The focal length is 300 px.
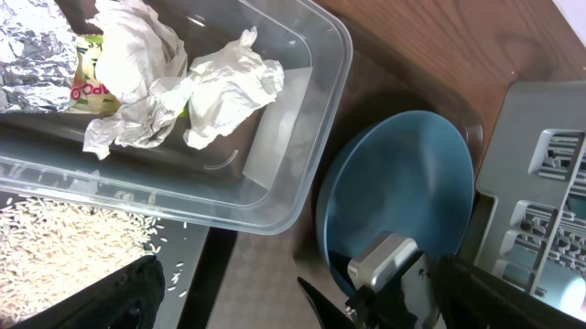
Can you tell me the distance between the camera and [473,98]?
39.3 centimetres

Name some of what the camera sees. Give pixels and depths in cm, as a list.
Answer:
- tub (334, 55): 18.0 cm
- tissue (229, 87): 18.4 cm

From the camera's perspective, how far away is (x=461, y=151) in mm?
333

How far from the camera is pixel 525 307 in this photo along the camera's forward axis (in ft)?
0.200

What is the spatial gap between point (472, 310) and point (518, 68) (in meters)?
0.483

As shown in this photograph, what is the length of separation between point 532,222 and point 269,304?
331 millimetres

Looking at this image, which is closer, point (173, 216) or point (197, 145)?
point (173, 216)

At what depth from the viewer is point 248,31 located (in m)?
0.192

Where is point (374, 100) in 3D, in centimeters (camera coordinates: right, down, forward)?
(8.4, -6.9, 31.4)

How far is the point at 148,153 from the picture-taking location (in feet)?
0.728

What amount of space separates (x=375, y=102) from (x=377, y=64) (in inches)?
1.53

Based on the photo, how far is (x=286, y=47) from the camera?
203 millimetres

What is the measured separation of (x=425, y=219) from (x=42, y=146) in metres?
0.378

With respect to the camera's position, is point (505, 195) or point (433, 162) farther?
point (505, 195)

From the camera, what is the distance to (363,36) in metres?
0.290

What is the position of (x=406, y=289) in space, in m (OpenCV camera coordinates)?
(0.066, 0.074, 0.175)

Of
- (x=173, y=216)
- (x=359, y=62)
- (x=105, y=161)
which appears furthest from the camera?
(x=359, y=62)

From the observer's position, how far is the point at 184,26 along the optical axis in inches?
8.60
